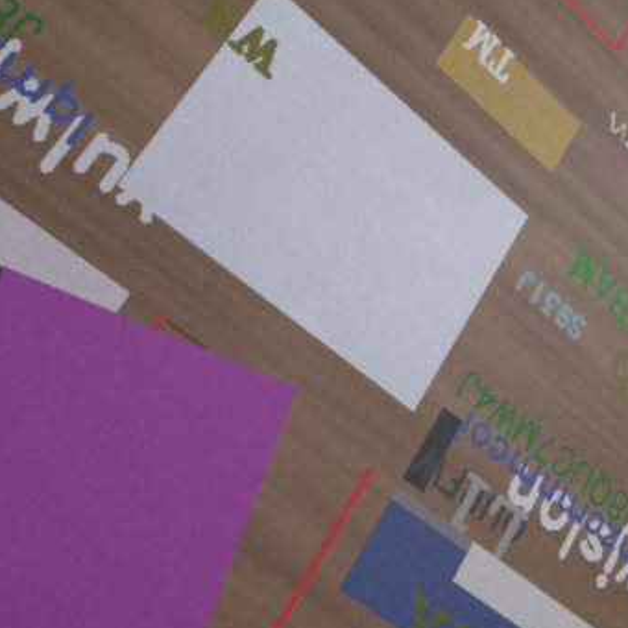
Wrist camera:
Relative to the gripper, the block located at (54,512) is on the left.
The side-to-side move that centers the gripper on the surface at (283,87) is 0.1 inches to the right.
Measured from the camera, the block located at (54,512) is 4.9 inches away.
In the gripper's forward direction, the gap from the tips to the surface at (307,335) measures 3.3 inches.
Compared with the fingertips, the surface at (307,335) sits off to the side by 0.3 inches to the right.
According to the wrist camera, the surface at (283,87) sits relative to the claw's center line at 1.5 inches up.
